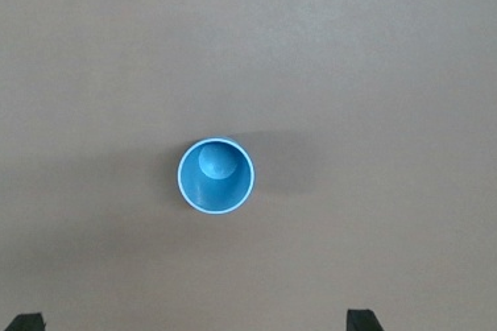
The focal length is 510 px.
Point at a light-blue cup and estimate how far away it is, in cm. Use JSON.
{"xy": [216, 174], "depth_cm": 61.8}
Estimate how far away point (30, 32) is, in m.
0.607
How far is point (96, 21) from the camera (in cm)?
60.4
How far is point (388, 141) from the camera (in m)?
0.616
